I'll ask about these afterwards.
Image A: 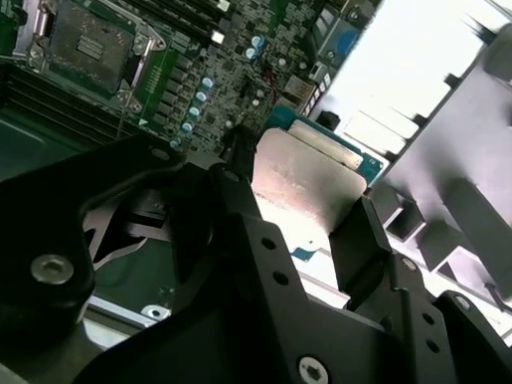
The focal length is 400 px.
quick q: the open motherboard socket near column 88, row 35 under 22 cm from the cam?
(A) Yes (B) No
B

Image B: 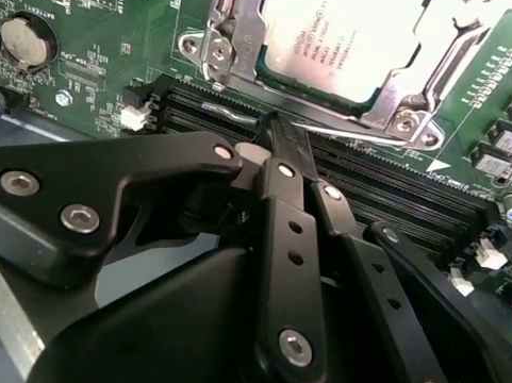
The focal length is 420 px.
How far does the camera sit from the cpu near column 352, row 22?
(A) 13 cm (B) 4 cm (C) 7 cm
A

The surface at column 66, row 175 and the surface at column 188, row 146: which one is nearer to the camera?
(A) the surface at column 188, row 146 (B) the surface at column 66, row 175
B

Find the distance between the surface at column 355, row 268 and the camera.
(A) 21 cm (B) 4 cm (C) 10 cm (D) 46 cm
C

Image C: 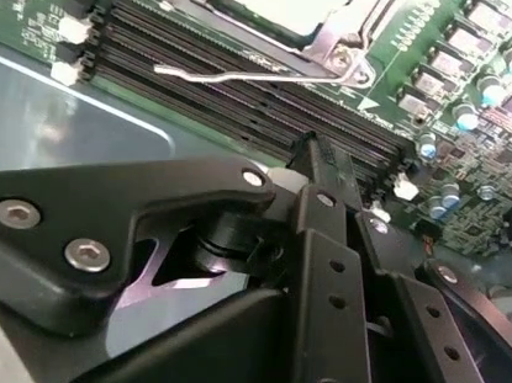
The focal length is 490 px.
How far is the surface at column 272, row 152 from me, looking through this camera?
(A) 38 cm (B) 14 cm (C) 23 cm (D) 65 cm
C

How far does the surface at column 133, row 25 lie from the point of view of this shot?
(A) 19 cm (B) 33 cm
A

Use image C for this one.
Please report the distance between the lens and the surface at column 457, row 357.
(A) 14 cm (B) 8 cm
B

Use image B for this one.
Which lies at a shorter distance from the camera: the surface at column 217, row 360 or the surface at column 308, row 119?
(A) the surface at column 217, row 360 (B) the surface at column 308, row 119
A

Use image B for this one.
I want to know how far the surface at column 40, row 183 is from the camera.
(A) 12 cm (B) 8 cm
B

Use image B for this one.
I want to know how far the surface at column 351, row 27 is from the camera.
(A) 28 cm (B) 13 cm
B

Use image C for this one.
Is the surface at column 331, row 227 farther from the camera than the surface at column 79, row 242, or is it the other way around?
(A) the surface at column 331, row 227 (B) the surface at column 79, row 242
A

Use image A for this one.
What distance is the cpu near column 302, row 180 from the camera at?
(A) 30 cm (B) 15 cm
B

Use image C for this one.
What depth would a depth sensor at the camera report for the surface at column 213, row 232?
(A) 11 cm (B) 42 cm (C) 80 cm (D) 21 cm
A

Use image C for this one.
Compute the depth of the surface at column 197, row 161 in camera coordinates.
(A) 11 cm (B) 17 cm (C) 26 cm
A

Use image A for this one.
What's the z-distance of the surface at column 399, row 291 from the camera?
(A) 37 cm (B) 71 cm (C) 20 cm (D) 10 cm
D

